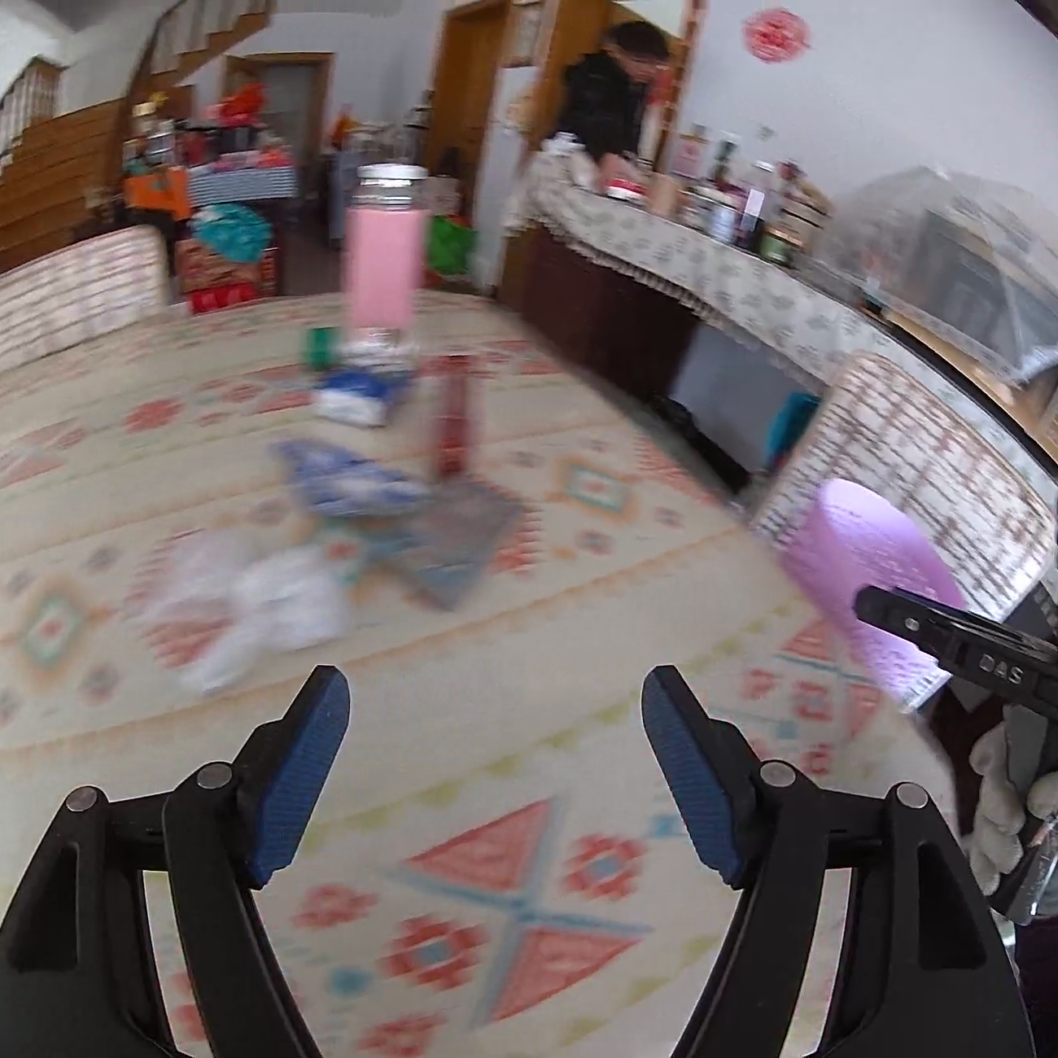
<question>Someone wants to drag the red box at 452,424 to the crumpled white plastic bag at 264,611. Do they drag it right or left in the picture?
A: right B: left</question>
<answer>B</answer>
<question>Is the blue-and-white wrapper too wide for the jaws at an opening of 5cm?
A: No B: Yes</question>
<answer>A</answer>
<question>Does moving the crumpled white plastic bag at 264,611 to where the tall pink bottle is mean moving it farther from the camera or closer to the camera?
A: closer B: farther</question>
<answer>B</answer>
